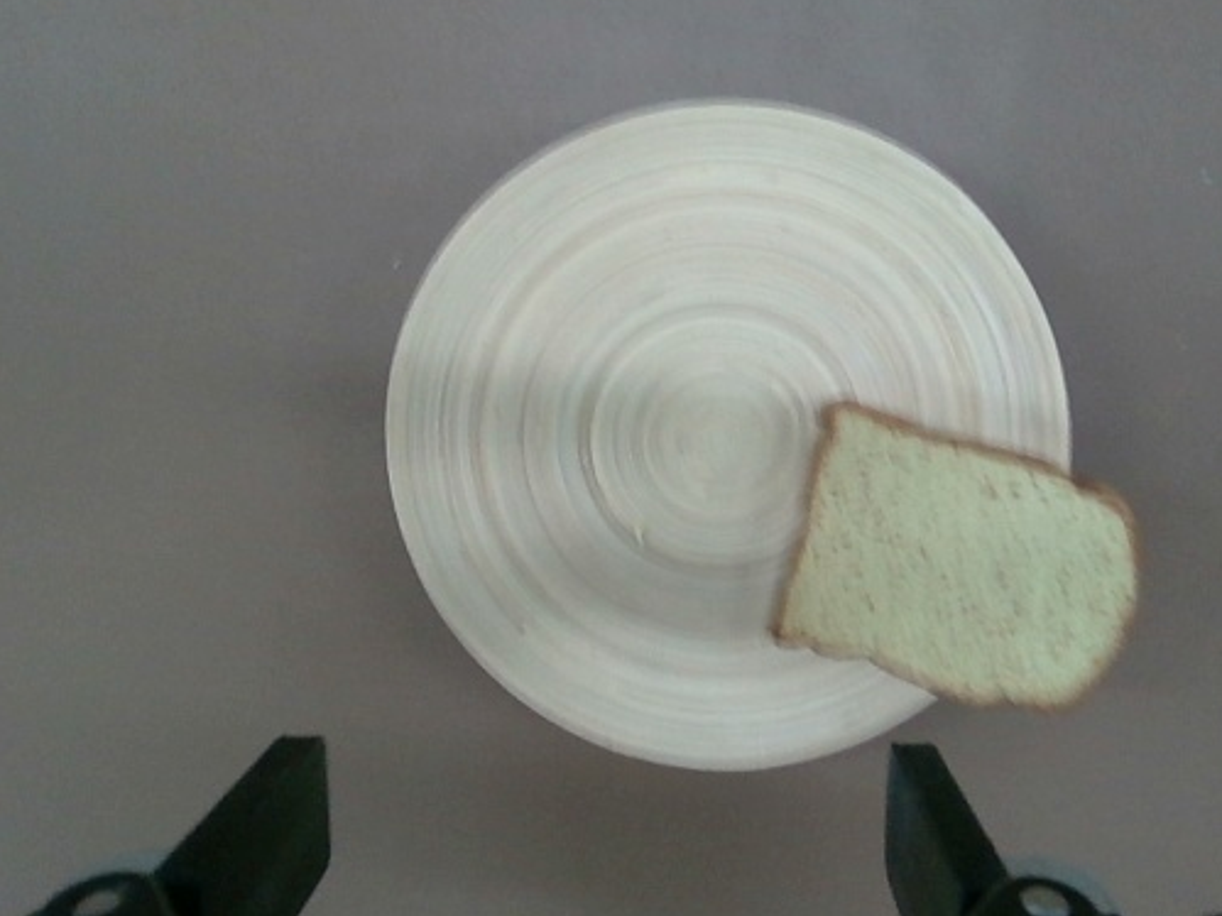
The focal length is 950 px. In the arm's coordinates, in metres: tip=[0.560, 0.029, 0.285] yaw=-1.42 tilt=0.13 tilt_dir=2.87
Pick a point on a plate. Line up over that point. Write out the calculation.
Plate: pixel (618, 420)
Spot straight below the gripper: (680, 411)
Offset right in the image ≈ -0.029 m
Offset up in the image ≈ -0.004 m
Image right, in the arm's axes = (cos(yaw), sin(yaw)) = (cos(-1.42), sin(-1.42)) = (0.150, -0.989)
Image up, in the arm's axes = (-sin(yaw), cos(yaw)) = (0.989, 0.150)
Move = offset right * image right + offset up * image up = -0.029 * (0.150, -0.989) + (-0.004) * (0.989, 0.150) = (-0.008, 0.028) m
New position = tip + move = (0.560, 0.029) + (-0.008, 0.028) = (0.552, 0.057) m
Distance to move = sqrt((-0.008)^2 + 0.028^2) = 0.029 m
Lined up before the move (within 0.02 m)? 0.029 >= 0.02, so no
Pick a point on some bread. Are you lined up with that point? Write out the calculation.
Bread: pixel (958, 589)
Spot straight below the gripper: (680, 411)
Offset right in the image ≈ 0.121 m
Offset up in the image ≈ -0.070 m
Image right, in the arm's axes = (cos(yaw), sin(yaw)) = (cos(-1.42), sin(-1.42)) = (0.150, -0.989)
Image up, in the arm's axes = (-sin(yaw), cos(yaw)) = (0.989, 0.150)
Move = offset right * image right + offset up * image up = 0.121 * (0.150, -0.989) + (-0.070) * (0.989, 0.150) = (-0.051, -0.130) m
New position = tip + move = (0.560, 0.029) + (-0.051, -0.130) = (0.509, -0.101) m
Distance to move = sqrt((-0.051)^2 + (-0.130)^2) = 0.140 m
Lined up (within 0.02 m)? 0.140 >= 0.02, so no
